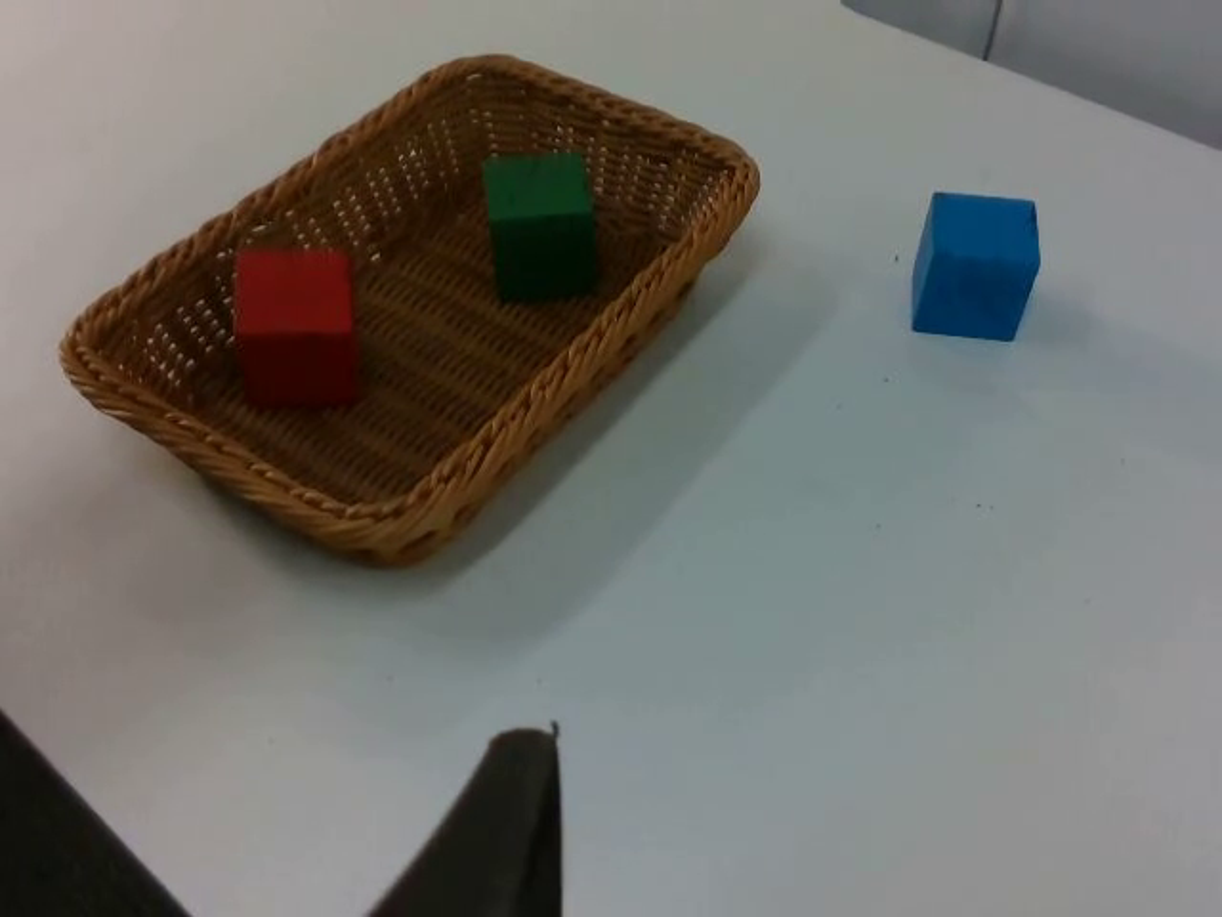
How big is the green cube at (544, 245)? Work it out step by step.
True size ≈ 6.7 cm
Opposite edges: (534, 157), (550, 297)
Size in the image = √((550 − 534)² + (297 − 157)²) = 141 px
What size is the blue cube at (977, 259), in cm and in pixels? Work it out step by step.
True size ≈ 6.7 cm
Opposite edges: (969, 337), (984, 196)
Size in the image = √((984 − 969)² + (337 − 196)²) = 142 px
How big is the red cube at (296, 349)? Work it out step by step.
True size ≈ 6.8 cm
Opposite edges: (296, 251), (296, 405)
Size in the image = 405 − 251 = 154 px
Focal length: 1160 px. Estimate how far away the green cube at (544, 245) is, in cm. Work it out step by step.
Distance from the camera = focal length × true size / size in the image = 1160 × 6.7 / 141 = 55.1 cm
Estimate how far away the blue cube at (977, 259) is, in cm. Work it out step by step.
Distance from the camera = focal length × true size / size in the image = 1160 × 6.7 / 142 = 54.7 cm
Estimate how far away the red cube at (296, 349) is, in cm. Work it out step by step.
Distance from the camera = focal length × true size / size in the image = 1160 × 6.8 / 154 = 51.2 cm
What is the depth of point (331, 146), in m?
0.57
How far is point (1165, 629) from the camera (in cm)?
46.5
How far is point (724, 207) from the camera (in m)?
0.54
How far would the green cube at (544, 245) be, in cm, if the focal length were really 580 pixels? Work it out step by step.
Distance from the camera = focal length × true size / size in the image = 580 × 6.7 / 141 = 27.6 cm
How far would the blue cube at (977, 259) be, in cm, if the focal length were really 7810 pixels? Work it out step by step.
Distance from the camera = focal length × true size / size in the image = 7810 × 6.7 / 142 = 368.5 cm
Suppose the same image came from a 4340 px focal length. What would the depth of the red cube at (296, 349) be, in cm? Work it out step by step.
Distance from the camera = focal length × true size / size in the image = 4340 × 6.8 / 154 = 191.6 cm
